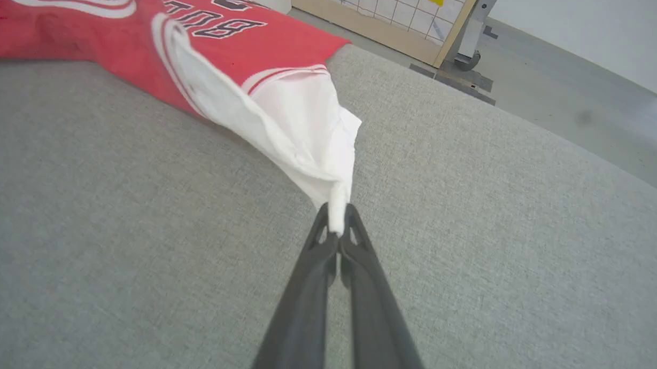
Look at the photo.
Between the wheeled stand seen at [466, 53] and the grey floor seen at [574, 89], the distance is 40.9 centimetres.
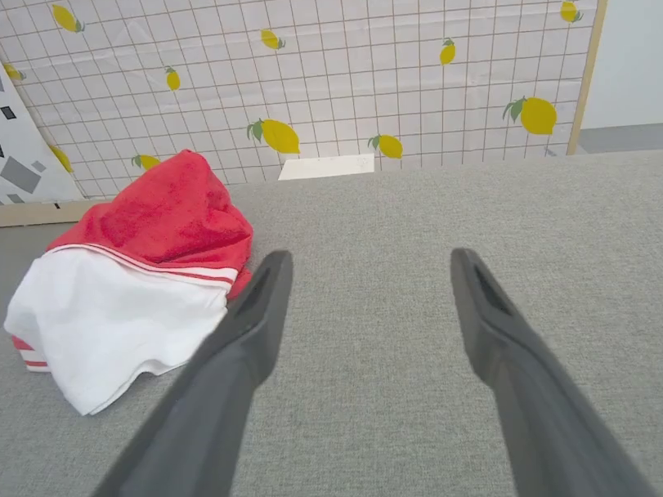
Between the spot at [129, 2] and the garment seen at [134, 297], the distance is 78.7 centimetres.
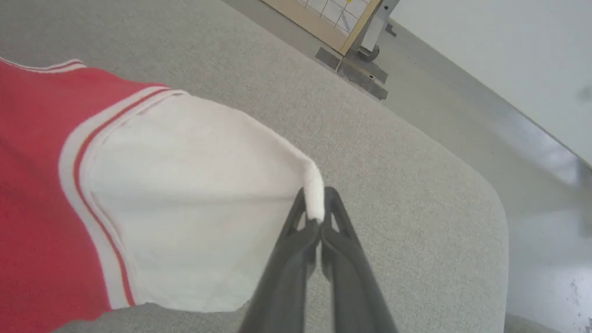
Between the white cabinet seen at [545, 46] and the spot at [562, 217], the distance is 65.0 centimetres.
